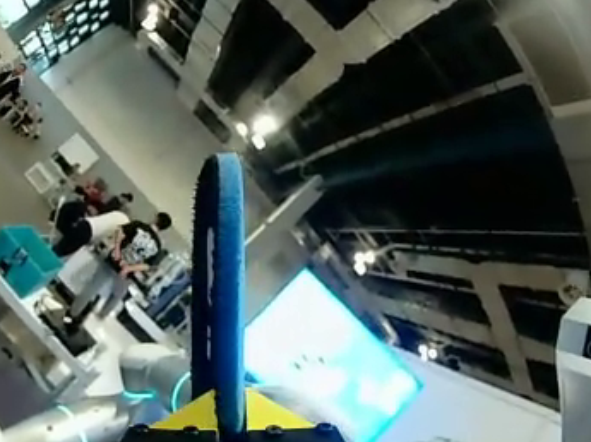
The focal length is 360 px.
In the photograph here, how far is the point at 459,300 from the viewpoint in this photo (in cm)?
583.0

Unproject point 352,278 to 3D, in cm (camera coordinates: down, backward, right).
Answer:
(121.8, -773.6, 124.0)

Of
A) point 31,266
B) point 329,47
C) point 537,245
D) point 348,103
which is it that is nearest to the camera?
point 31,266

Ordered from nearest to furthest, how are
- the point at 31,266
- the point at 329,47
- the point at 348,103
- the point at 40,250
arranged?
the point at 31,266 → the point at 40,250 → the point at 329,47 → the point at 348,103

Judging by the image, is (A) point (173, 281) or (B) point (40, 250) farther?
(A) point (173, 281)

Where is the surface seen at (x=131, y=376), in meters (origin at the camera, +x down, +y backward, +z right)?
(0.280, -0.563, -0.291)

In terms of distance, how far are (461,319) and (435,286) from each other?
82.7 cm

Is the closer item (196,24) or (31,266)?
(31,266)

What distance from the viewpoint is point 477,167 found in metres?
4.242

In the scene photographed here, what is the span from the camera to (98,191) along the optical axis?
20.317 feet

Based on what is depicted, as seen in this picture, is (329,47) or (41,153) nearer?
(329,47)

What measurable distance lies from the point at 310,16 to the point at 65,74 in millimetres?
5668

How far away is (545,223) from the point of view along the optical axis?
3.801 m

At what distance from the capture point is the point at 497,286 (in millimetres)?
4995

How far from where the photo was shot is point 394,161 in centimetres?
530.4

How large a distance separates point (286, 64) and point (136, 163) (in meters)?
3.775

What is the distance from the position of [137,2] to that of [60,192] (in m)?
4.714

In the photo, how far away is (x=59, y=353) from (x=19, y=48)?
25.985 ft

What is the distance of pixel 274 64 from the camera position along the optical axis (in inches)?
223.67

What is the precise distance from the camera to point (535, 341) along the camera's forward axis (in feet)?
15.642

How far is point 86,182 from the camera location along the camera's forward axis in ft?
20.228

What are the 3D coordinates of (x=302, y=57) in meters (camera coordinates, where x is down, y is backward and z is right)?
(-2.487, -5.142, 0.178)

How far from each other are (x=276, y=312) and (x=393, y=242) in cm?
480.7
